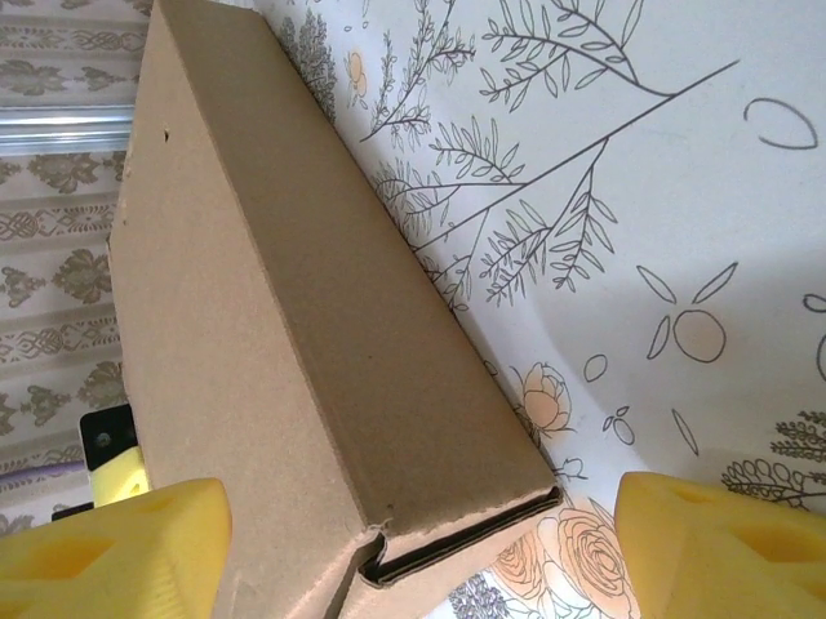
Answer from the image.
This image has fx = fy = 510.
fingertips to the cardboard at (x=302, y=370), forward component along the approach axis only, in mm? Still 28 millimeters.
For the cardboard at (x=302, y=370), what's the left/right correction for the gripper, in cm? I'd say 2.7 centimeters to the left.
